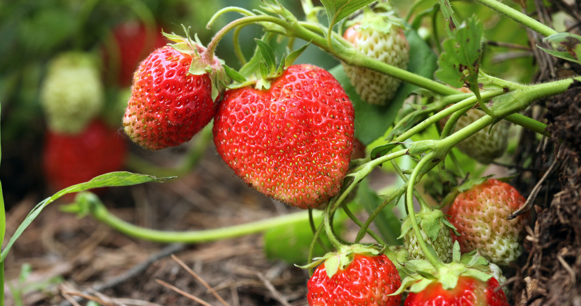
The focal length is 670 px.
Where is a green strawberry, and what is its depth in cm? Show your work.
Position in the image: (380, 48)
Edge pixels: (375, 104), (377, 5)
Span in the image = √((377 - 375)² + (104 - 5)²) = 99 px
Real span ≈ 2.6 cm
Distance from the camera = focal length · real span / span in the image = 670 · 2.6 / 99 = 17.6 cm
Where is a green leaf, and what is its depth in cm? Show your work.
Position in the image: (388, 112)
Edge pixels: (356, 136), (429, 47)
Span in the image = √((429 - 356)² + (136 - 47)²) = 115 px
Real span ≈ 3.2 cm
Distance from the camera = focal length · real span / span in the image = 670 · 3.2 / 115 = 18.6 cm
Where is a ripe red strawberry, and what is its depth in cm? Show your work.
Position in the image: (288, 135)
Edge pixels: (214, 120), (352, 149)
Span in the image = √((352 - 214)² + (149 - 120)²) = 141 px
Real span ≈ 3.2 cm
Distance from the camera = focal length · real span / span in the image = 670 · 3.2 / 141 = 15.2 cm
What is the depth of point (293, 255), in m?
0.233
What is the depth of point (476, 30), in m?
0.138
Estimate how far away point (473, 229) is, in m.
0.159
